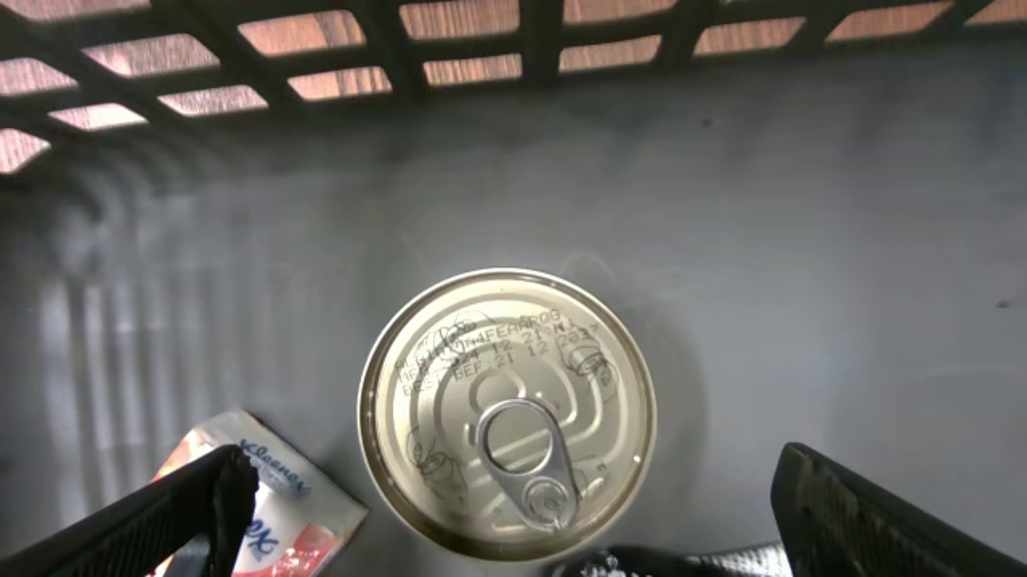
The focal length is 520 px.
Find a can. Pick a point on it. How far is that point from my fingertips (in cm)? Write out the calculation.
Where the fingertips would meet: pixel (508, 473), depth: about 9.5 cm
Can: pixel (507, 401), depth: about 13.4 cm
Ahead = object depth - fingertip depth = 13.4 - 9.5 = 3.9 cm
Right of the fingertips: about -0.1 cm
Down from the fingertips: about -0.5 cm
Straight-line distance = sqrt(ahead^2 + right^2 + down^2) = sqrt(3.9^2 + (-0.1)^2 + (-0.5)^2) = 3.9 cm
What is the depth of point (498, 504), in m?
0.134
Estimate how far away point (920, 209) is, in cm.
15.9
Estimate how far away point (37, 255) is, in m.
0.166
